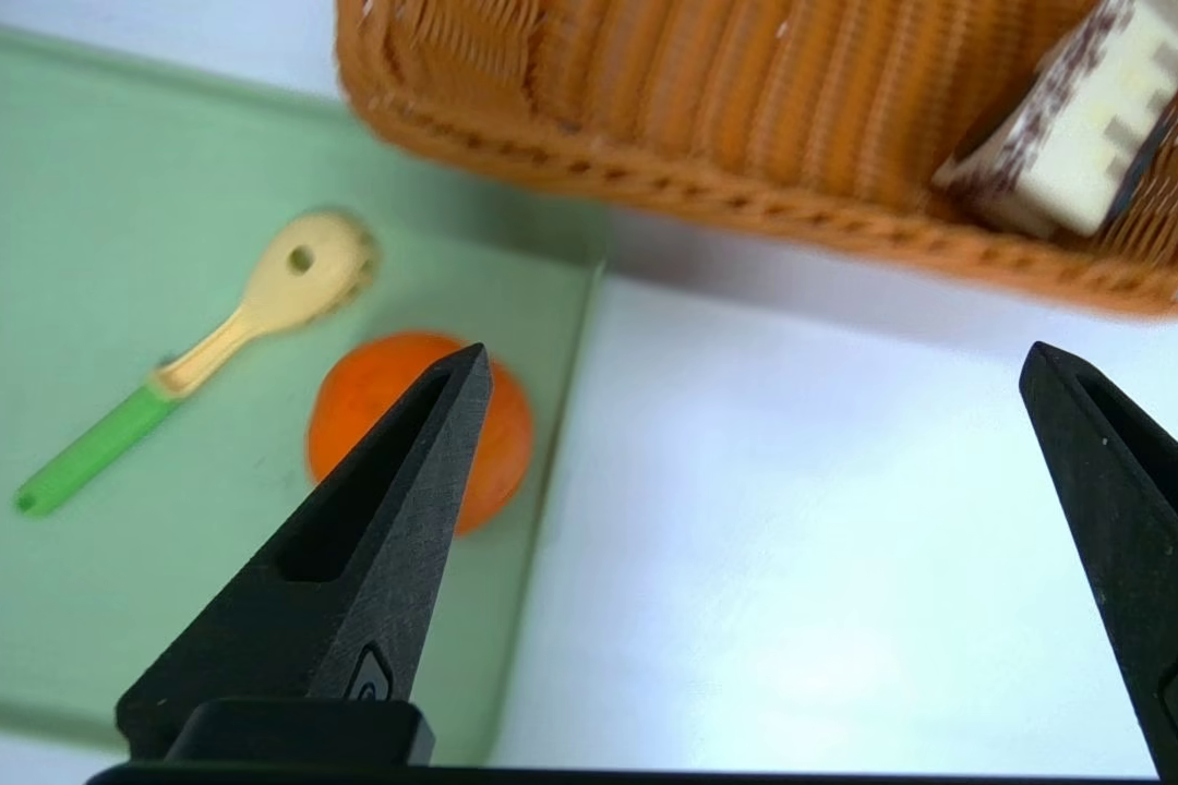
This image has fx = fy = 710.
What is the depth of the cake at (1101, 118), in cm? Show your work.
True span ~ 4.9 cm
Edges: (1041, 62), (1149, 164)
Span in the image = sqrt((1149 - 1041)**2 + (164 - 62)**2) = 149 px
Depth = focal length * true span / span in the image = 710 * 4.9 / 149 = 23.3 cm
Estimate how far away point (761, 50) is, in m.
0.29
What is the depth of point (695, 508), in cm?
30.0
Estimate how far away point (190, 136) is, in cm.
29.2
